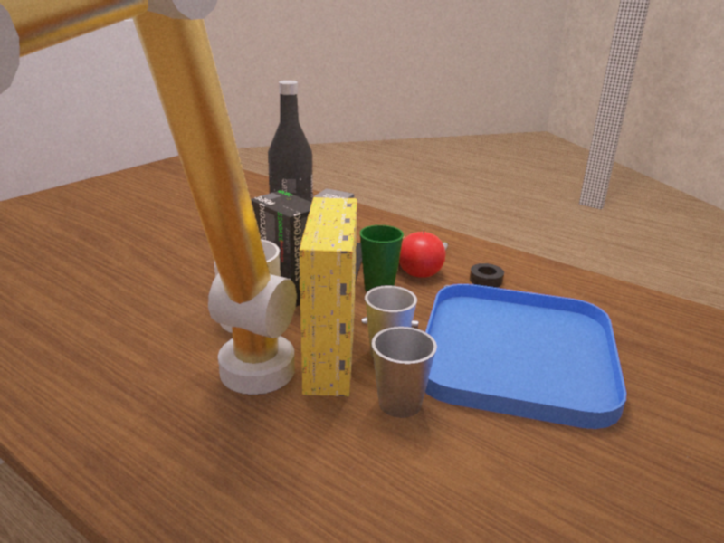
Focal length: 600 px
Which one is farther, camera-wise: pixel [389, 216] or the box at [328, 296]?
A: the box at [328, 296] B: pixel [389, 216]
B
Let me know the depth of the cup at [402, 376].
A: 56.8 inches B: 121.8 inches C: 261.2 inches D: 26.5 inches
D
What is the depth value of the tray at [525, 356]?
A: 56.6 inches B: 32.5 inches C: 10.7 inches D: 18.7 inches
B
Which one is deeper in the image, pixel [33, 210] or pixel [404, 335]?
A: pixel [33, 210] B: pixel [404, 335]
A
